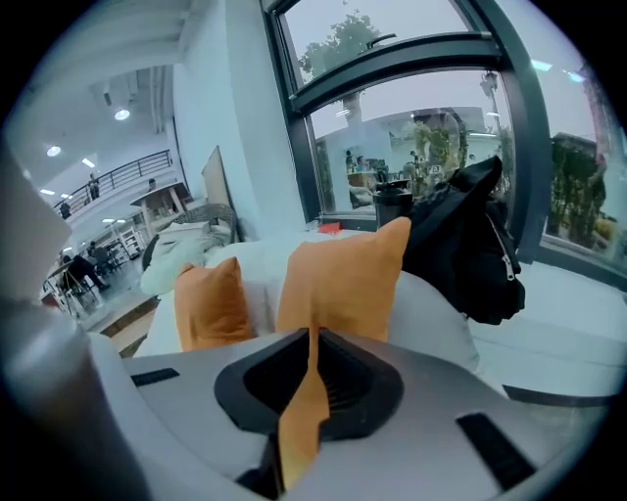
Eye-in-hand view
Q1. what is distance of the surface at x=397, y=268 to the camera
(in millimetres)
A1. 128 mm from the camera.

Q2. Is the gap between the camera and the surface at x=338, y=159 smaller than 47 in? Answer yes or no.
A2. Yes.

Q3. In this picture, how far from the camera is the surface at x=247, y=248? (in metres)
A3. Somewhere near 0.381 m.

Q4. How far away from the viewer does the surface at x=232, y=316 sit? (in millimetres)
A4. Approximately 233 mm.

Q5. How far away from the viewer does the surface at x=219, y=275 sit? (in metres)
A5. Around 0.223 m.

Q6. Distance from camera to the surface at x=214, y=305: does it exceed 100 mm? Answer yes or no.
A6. Yes.

